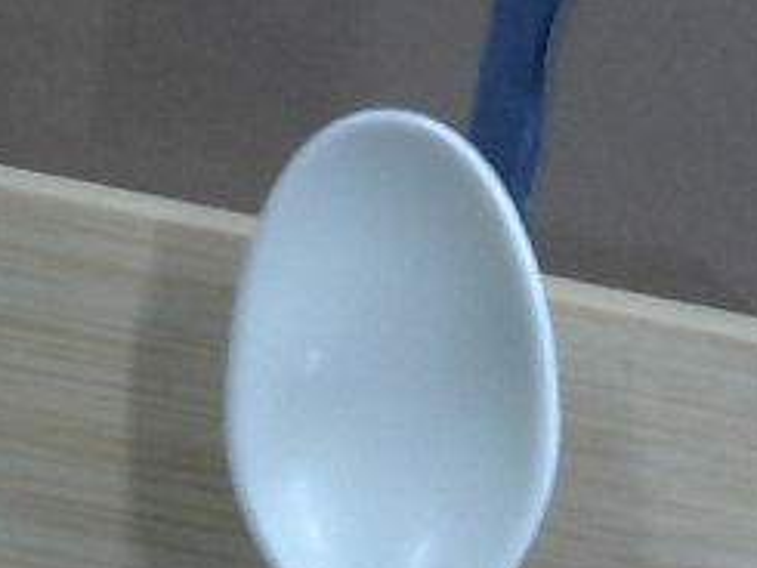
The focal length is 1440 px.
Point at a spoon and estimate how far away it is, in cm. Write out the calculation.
Position in the image: (393, 405)
Edges: (239, 497), (548, 497)
Span in the image = 548 - 239 = 309 px
True span ≈ 3.2 cm
Depth = focal length × true span / span in the image = 1440 × 3.2 / 309 = 14.9 cm
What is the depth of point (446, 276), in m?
0.153
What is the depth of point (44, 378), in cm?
15.8
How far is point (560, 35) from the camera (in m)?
0.179
